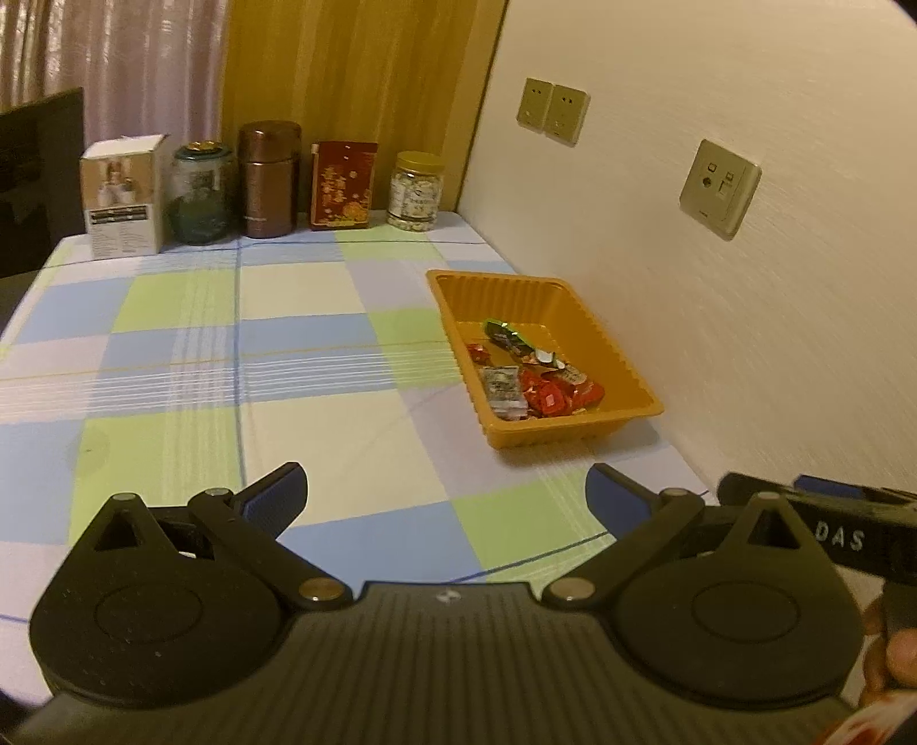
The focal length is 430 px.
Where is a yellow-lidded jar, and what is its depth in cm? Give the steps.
Position in the image: (415, 192)
Edges: (390, 188), (441, 194)
Span in pixels = √((441 - 390)² + (194 - 188)²) = 51 px
True span ≈ 9.5 cm
Distance from the camera = focal length · true span / span in pixels = 430 · 9.5 / 51 = 80.1 cm
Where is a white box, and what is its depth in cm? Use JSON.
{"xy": [122, 174], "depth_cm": 46.4}
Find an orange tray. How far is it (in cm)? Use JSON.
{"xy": [543, 309], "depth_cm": 60.1}
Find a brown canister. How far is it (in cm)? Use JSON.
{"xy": [269, 146], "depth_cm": 58.2}
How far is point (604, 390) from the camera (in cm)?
49.1
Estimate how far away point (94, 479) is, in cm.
28.1
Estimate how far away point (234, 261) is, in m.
0.60
